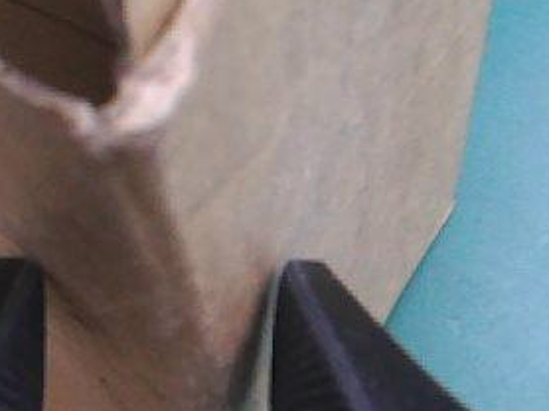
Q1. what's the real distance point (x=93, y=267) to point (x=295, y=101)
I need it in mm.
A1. 28mm

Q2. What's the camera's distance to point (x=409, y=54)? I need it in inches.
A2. 5.6in

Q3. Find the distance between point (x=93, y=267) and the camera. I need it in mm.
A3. 107mm

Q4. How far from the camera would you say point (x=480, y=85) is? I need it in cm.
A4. 27.1cm

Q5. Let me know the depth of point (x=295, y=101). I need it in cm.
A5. 10.6cm

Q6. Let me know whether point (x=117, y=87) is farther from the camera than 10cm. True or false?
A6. false

